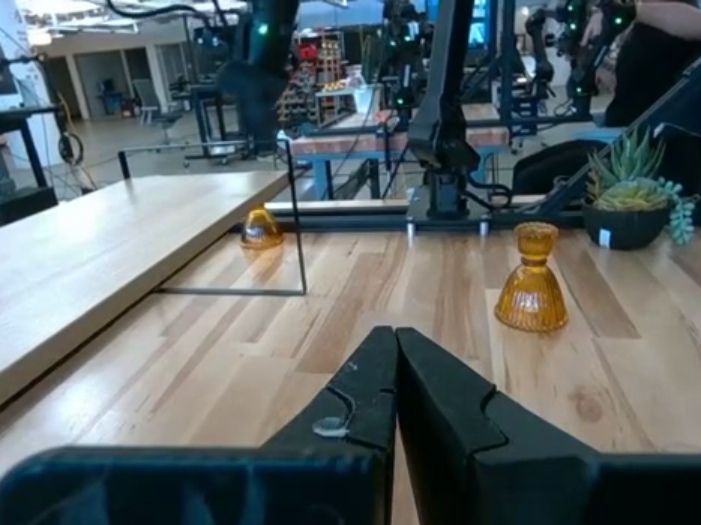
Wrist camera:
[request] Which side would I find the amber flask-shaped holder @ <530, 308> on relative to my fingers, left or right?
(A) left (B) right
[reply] (B)
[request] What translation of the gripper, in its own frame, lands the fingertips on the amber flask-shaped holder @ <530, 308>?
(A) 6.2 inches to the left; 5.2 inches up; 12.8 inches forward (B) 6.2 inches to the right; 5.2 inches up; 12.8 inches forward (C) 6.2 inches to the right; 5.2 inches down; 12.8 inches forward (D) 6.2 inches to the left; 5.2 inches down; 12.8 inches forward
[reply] (C)
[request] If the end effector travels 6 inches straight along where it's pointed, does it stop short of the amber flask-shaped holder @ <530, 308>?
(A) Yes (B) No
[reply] (A)
